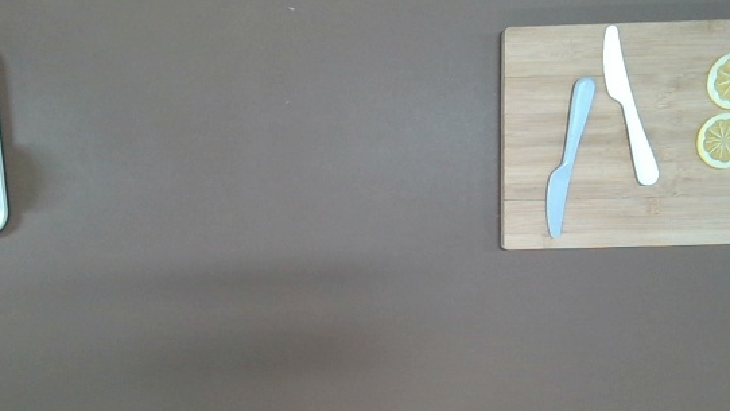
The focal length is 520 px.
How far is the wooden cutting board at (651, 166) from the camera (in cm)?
56.2
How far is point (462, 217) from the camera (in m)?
0.60
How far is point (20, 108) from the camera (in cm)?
58.6
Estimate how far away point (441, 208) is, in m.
0.60
